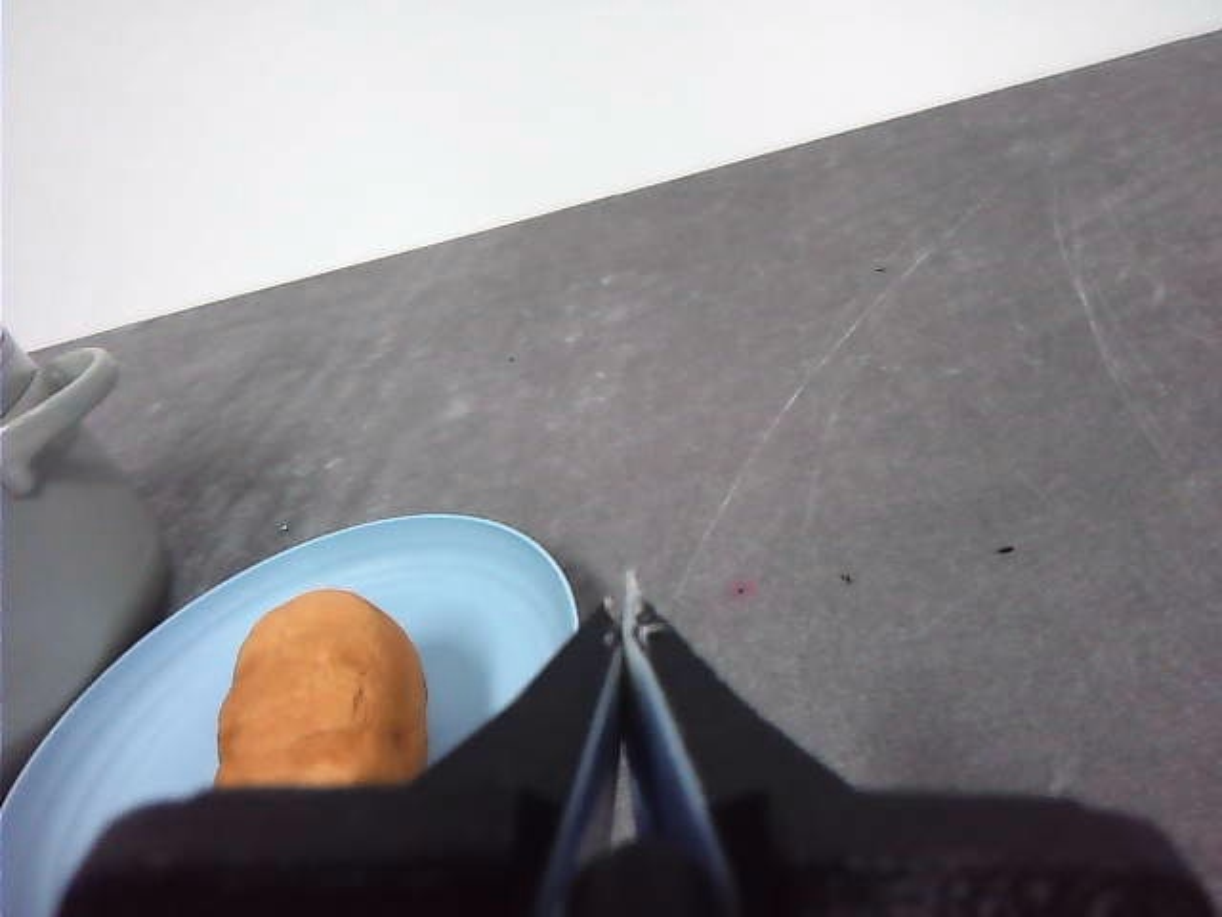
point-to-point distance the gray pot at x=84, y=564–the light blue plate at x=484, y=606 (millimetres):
153
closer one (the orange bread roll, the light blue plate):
orange bread roll
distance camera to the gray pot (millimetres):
331
